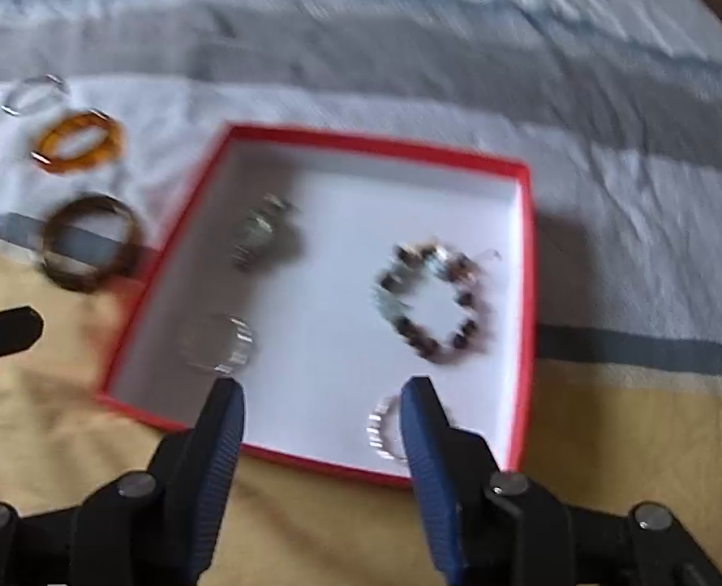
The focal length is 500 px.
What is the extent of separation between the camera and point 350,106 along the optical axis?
1.254ft

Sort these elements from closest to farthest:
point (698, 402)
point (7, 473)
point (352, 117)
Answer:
point (7, 473) < point (698, 402) < point (352, 117)

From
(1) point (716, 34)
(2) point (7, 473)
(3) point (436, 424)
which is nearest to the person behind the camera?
(3) point (436, 424)

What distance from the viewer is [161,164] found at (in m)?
0.34

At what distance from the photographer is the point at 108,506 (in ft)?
0.22

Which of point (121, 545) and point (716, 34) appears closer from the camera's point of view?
point (121, 545)

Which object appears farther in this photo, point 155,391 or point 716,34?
point 716,34

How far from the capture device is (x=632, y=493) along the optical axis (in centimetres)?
22.9

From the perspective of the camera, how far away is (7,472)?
0.701ft

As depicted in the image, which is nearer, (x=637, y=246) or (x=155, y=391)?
(x=155, y=391)

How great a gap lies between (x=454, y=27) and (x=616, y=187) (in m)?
0.26

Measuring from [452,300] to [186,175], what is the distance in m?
0.20

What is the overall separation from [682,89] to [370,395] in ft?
1.62

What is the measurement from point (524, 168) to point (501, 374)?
13.3cm

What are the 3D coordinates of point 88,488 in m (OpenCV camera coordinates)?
(-0.139, 0.105, 0.218)

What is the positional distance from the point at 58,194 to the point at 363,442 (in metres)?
0.28

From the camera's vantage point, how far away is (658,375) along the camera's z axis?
0.26m

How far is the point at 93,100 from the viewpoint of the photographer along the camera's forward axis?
1.264 feet

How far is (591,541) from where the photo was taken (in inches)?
2.70

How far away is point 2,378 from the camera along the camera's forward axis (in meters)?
0.24

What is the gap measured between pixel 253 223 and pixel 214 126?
0.11 meters

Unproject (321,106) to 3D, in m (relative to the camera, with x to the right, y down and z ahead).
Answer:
(-0.031, -0.150, 0.382)

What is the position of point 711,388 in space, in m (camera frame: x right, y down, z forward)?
(0.226, 0.065, 0.259)
